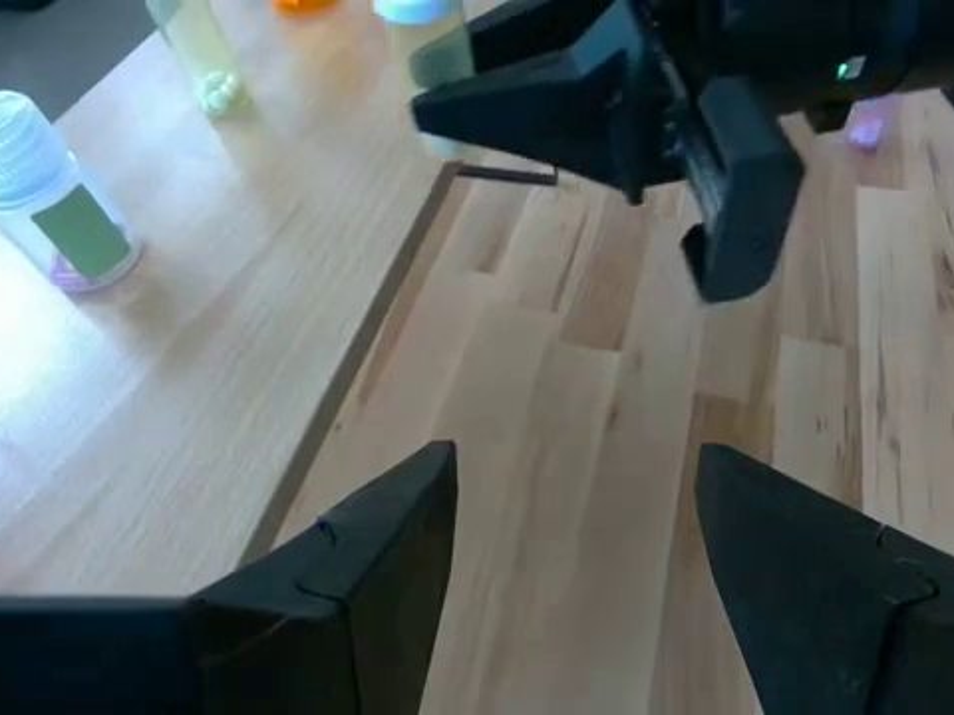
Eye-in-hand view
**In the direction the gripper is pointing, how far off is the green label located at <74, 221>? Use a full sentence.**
Measured along the approach axis, the fingertips are short of the green label located at <74, 221> by 4.5in.

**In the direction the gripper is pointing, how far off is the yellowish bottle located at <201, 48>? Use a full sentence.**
Measured along the approach axis, the fingertips are short of the yellowish bottle located at <201, 48> by 8.2in.

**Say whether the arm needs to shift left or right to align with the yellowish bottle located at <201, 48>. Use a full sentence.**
Relative to the end effector, the yellowish bottle located at <201, 48> falls on the left.

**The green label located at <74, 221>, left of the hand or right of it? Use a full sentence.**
With respect to the fingers, the green label located at <74, 221> is located on the left.

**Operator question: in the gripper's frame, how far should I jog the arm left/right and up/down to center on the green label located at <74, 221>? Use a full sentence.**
In the gripper's own frame, pointing the fingers straight at the green label located at <74, 221> calls for a shift of 6.3in left and 1.1in up.

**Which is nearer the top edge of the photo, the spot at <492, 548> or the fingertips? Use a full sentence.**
The fingertips are nearer the top of the photo than the spot at <492, 548>.

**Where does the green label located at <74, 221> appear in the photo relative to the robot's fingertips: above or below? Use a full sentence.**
In the photo, the green label located at <74, 221> is above the robot's fingertips.

